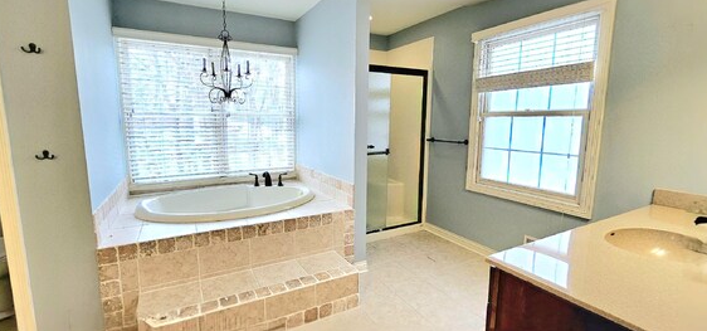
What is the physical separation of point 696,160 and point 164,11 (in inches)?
151

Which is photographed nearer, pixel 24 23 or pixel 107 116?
pixel 24 23

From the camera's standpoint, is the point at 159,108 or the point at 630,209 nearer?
the point at 630,209

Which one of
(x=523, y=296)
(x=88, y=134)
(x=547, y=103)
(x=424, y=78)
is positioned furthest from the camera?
(x=424, y=78)

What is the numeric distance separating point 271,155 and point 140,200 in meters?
1.26

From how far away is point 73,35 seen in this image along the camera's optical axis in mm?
1521

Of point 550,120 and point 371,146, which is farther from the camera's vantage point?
point 371,146

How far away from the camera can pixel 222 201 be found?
115 inches

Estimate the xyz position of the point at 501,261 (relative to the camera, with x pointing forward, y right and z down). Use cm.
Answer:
(113, 51, 33)

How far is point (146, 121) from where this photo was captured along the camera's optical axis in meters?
2.67

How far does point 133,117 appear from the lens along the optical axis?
8.56 feet

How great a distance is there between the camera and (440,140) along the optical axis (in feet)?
11.0

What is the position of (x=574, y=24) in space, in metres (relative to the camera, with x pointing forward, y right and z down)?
(2.24, 1.51, -0.97)

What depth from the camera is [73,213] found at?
158cm

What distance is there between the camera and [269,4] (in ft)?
8.90

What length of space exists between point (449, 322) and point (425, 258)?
2.98ft

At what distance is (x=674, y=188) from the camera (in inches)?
74.5

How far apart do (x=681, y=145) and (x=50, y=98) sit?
336 centimetres

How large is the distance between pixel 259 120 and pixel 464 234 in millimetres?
2360

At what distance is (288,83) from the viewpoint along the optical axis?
3.30 m

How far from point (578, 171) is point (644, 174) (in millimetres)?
361

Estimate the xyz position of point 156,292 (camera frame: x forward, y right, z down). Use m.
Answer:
(1.76, -1.14, 0.73)

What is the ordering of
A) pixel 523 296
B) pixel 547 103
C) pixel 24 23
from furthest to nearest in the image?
pixel 547 103 > pixel 24 23 > pixel 523 296
